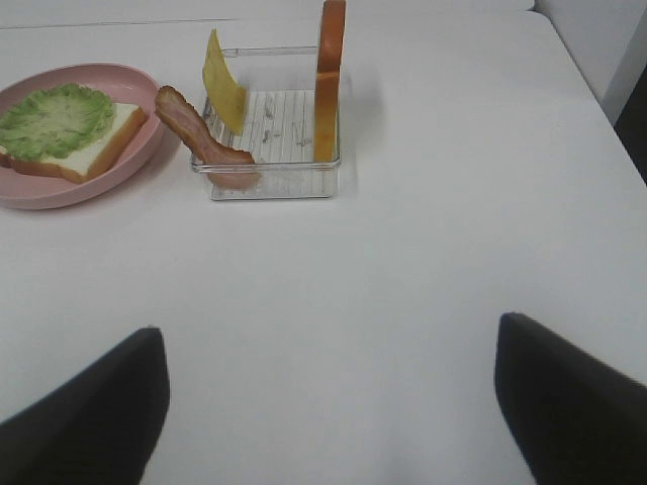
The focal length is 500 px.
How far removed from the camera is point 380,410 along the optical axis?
0.344 m

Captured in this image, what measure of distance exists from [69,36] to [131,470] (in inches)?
28.38

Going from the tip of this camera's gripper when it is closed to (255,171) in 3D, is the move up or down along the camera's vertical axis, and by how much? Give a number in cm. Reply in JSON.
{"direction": "up", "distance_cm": 7.8}

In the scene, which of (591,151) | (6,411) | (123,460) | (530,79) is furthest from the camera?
(530,79)

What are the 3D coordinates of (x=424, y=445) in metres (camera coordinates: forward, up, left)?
(0.328, -0.143, -0.065)

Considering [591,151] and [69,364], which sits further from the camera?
[591,151]

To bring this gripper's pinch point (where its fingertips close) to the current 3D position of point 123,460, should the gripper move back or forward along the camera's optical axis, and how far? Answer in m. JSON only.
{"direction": "back", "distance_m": 0.024}

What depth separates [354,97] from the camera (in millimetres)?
572

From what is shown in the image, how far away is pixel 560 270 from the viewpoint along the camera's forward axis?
411mm

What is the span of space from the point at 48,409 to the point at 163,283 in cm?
35.0

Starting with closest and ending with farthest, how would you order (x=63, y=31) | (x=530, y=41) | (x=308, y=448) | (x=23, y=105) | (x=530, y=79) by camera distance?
(x=308, y=448)
(x=23, y=105)
(x=530, y=79)
(x=530, y=41)
(x=63, y=31)

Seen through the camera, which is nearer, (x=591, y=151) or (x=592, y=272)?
(x=592, y=272)

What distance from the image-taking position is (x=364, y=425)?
0.338 metres

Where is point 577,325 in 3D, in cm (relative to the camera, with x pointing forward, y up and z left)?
(37.9, -7.6, -18.9)

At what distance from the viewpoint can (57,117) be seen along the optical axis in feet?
1.719

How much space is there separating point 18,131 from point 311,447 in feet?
1.374

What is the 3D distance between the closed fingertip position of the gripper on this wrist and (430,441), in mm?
246

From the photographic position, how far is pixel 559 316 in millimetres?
384

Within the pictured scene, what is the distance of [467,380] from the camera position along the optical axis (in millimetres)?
355

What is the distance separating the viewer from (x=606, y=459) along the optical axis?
0.079 meters

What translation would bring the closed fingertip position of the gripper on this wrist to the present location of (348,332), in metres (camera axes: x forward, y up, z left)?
(0.263, -0.052, -0.019)

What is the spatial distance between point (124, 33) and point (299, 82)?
274 millimetres

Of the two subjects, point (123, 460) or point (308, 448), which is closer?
point (123, 460)

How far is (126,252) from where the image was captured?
0.444m

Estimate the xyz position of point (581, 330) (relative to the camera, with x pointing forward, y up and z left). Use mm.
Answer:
(376, -79, -190)

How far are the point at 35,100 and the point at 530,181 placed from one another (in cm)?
51.2

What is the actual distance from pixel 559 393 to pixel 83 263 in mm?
426
